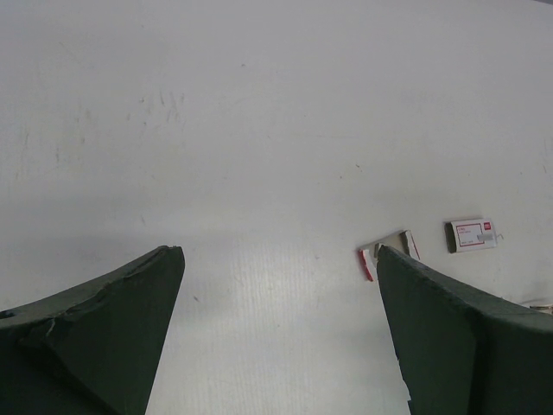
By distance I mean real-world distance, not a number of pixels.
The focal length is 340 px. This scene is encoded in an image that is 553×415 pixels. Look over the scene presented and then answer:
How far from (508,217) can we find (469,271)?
0.349 ft

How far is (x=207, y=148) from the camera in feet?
1.163

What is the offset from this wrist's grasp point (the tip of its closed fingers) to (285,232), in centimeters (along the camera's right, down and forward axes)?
(0.9, 0.5, 21.8)

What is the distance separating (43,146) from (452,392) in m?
0.360

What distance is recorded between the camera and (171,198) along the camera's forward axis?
0.337 metres

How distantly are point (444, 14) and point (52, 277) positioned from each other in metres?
0.588

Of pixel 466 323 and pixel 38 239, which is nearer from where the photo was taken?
pixel 466 323

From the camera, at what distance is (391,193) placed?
1.361 ft

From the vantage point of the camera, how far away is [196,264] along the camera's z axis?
0.335 metres

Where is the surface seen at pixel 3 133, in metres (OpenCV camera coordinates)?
(-0.247, -0.070, 0.302)

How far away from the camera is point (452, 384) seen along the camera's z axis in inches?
3.29

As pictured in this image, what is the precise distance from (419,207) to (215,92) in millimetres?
281

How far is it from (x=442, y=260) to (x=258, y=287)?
24.0 cm

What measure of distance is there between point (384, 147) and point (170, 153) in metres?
0.255

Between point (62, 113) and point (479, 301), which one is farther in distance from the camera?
point (62, 113)

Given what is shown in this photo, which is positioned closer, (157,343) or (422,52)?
(157,343)

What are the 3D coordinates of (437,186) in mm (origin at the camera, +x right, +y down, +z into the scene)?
(208, -32, 437)

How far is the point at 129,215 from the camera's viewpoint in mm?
323

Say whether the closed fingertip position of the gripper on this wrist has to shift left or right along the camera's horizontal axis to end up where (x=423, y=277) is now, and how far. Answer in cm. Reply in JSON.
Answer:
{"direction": "right", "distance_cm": 4.5}

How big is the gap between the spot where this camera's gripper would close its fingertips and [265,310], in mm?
218

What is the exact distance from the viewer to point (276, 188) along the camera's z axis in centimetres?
37.1

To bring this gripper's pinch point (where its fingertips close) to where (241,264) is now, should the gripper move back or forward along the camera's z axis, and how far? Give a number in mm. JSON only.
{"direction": "forward", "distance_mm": 199}

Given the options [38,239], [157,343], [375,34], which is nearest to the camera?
[157,343]

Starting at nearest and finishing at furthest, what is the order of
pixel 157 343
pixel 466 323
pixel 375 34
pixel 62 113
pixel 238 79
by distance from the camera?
pixel 466 323, pixel 157 343, pixel 62 113, pixel 238 79, pixel 375 34

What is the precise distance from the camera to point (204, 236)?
341 millimetres

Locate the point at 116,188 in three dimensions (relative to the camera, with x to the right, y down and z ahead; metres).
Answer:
(-0.154, -0.021, 0.323)

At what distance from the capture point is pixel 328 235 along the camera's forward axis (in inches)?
15.04
